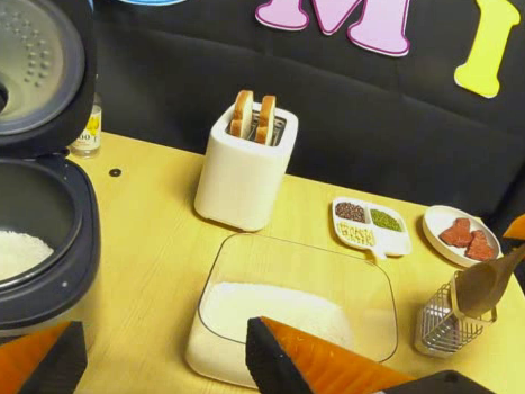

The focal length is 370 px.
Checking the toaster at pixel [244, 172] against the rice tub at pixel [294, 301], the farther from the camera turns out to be the toaster.
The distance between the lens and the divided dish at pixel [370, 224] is 668mm.
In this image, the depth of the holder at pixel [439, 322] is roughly 422mm.
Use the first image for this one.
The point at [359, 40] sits 691mm from the camera.
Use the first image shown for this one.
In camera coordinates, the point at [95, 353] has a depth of 326mm.
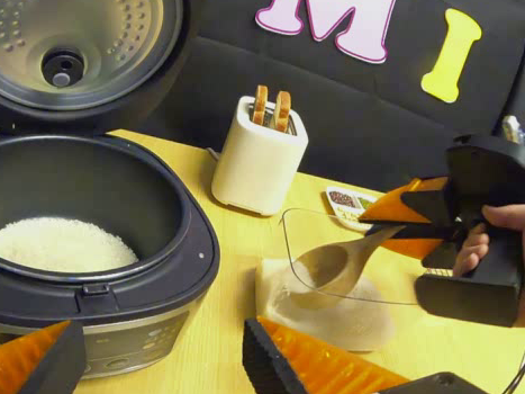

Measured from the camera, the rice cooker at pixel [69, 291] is 177mm away.
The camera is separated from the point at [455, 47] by 847mm.
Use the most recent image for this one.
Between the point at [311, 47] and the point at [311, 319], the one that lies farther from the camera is the point at [311, 47].
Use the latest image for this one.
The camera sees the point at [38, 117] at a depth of 283mm.
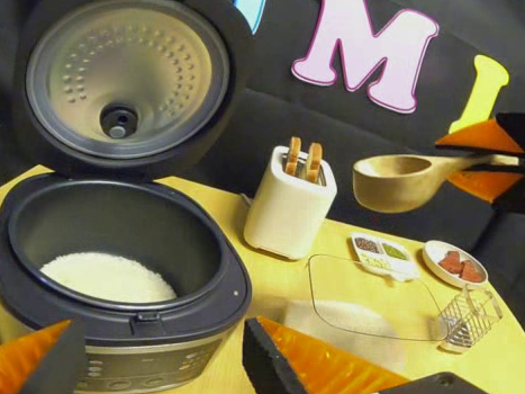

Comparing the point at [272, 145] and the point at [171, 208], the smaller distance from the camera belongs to the point at [171, 208].
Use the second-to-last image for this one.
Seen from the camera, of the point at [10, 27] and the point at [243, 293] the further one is the point at [243, 293].
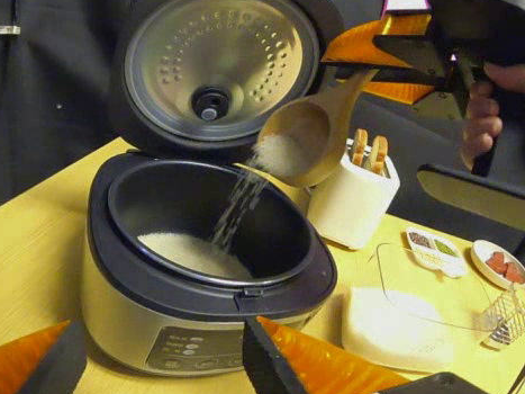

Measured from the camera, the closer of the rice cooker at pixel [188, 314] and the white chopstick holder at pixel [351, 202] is the rice cooker.
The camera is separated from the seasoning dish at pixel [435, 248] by 762mm.
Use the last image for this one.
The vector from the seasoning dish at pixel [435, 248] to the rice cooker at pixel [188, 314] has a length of 710mm.
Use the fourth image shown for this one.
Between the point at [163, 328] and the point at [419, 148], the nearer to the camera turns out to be the point at [163, 328].
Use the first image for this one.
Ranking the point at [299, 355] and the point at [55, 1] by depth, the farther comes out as the point at [55, 1].
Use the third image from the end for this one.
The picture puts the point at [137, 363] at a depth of 238mm.
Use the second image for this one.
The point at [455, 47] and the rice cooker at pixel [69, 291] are 1098mm apart.
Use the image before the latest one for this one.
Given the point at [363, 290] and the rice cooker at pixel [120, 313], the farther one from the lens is the point at [363, 290].
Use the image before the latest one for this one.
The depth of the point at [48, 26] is 222mm.
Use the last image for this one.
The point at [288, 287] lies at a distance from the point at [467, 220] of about 934mm.
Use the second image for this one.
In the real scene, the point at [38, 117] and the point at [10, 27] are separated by 105mm, point to point.
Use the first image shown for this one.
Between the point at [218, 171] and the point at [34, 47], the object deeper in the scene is the point at [218, 171].
